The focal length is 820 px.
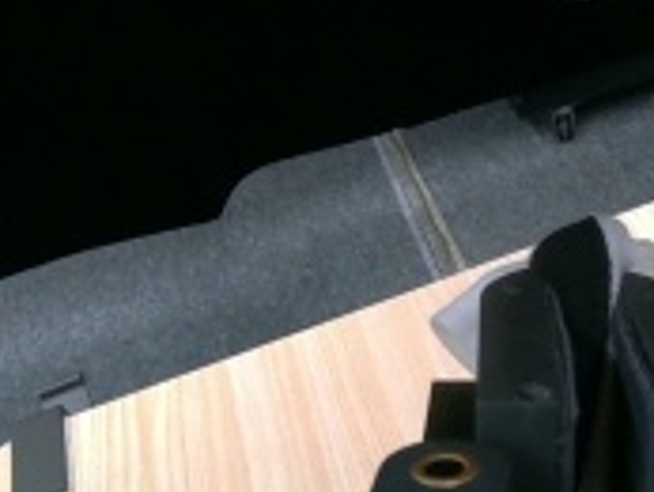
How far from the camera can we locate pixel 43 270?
153.0 cm

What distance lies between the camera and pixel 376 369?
1.092ft

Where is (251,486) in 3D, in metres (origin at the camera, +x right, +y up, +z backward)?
(-0.026, -0.088, -0.309)

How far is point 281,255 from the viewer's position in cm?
139.3

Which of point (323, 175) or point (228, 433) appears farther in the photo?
point (323, 175)

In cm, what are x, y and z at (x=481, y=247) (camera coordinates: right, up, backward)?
(24.8, -0.3, -129.4)

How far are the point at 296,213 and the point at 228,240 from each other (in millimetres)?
121

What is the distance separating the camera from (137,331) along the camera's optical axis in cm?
136.0

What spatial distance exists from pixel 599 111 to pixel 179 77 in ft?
2.449

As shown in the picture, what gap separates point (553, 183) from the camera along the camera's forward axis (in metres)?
1.359

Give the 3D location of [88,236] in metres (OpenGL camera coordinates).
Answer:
(-0.341, 0.012, -1.316)

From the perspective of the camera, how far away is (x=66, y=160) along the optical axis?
4.041 ft

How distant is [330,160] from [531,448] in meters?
1.475

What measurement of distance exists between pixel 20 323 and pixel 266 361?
118.9 cm

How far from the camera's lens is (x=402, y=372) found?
1.074 ft

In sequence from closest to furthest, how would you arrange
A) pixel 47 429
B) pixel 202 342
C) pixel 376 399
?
pixel 376 399, pixel 47 429, pixel 202 342

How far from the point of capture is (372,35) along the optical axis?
3.999ft

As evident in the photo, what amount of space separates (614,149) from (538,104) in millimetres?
155

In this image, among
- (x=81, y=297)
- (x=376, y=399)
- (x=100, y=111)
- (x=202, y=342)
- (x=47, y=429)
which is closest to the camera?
(x=376, y=399)

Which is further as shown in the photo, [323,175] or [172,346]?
[323,175]

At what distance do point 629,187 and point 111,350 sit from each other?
86.3 centimetres

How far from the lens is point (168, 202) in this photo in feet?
4.299
